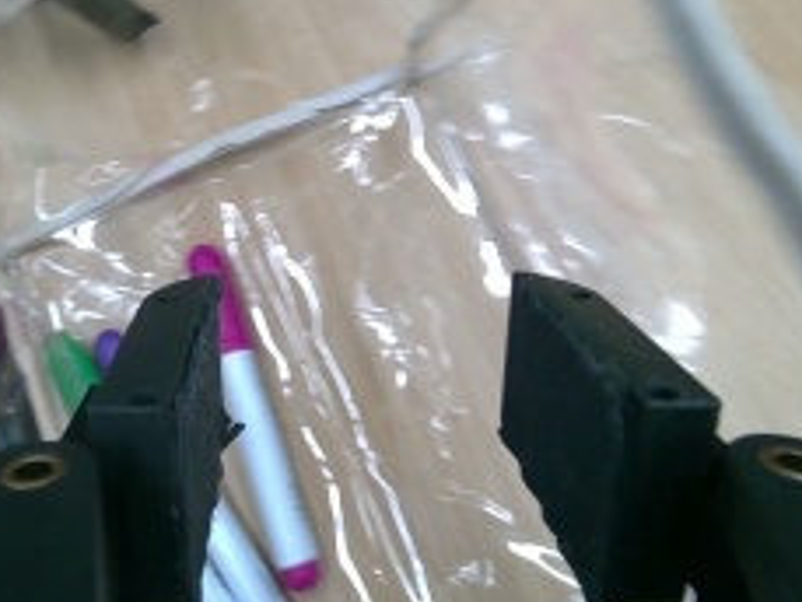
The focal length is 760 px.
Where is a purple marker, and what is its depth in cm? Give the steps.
Location: (260, 446)
Endpoints: (201, 245), (305, 587)
Apparent size = √((305 − 201)² + (587 − 245)²) = 357 px
Actual size ≈ 13.8 cm
Depth = focal length × actual size ÷ apparent size = 760 × 13.8 ÷ 357 = 29.4 cm
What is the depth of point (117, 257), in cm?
31.6
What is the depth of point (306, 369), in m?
0.30
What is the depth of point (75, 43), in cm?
34.7
